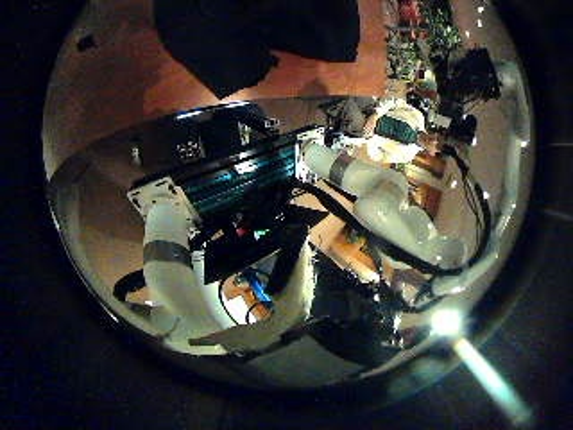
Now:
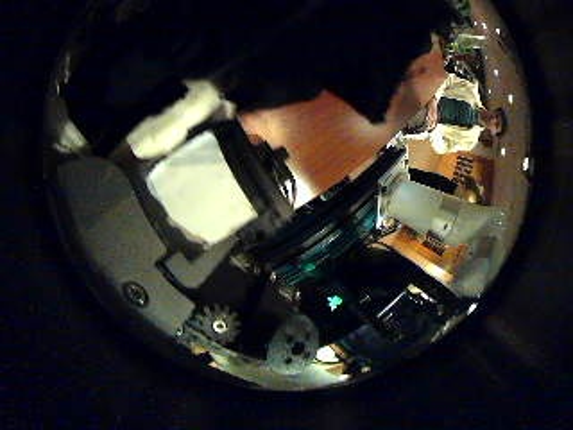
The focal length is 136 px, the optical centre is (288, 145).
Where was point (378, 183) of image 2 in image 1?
[296, 135]
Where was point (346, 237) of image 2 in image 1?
[270, 168]
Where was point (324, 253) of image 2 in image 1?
[253, 174]
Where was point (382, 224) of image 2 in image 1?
[300, 175]
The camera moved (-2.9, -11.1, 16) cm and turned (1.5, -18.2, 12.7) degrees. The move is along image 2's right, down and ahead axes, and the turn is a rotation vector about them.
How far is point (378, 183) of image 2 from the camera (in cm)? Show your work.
Same point in image 1: (296, 135)
Lens distortion: too large to triangulate
Estimated depth ≈ 22.4 cm
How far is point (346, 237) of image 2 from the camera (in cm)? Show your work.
Same point in image 1: (270, 168)
Lens distortion: too large to triangulate
Estimated depth ≈ 22.7 cm
